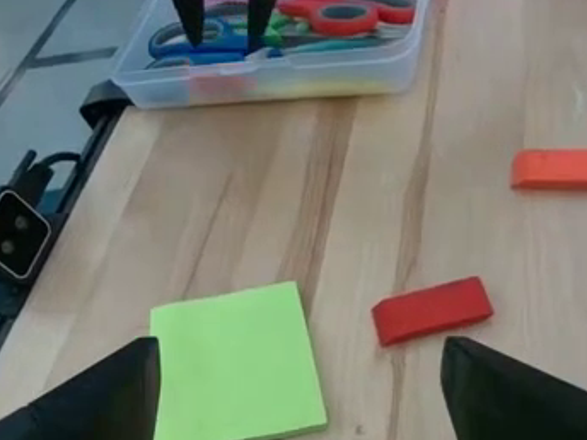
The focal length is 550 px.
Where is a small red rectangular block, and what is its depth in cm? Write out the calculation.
Location: (446, 306)
Opposite edges: (376, 325), (487, 295)
Size in the image = √((487 − 376)² + (325 − 295)²) = 115 px
Actual size ≈ 4.9 cm
Distance from the camera = focal length × actual size ÷ size in the image = 550 × 4.9 ÷ 115 = 23.4 cm
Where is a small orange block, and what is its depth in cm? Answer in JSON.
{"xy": [563, 169], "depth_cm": 26.0}
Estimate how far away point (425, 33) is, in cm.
35.8
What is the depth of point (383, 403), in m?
0.23
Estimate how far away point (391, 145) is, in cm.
31.4
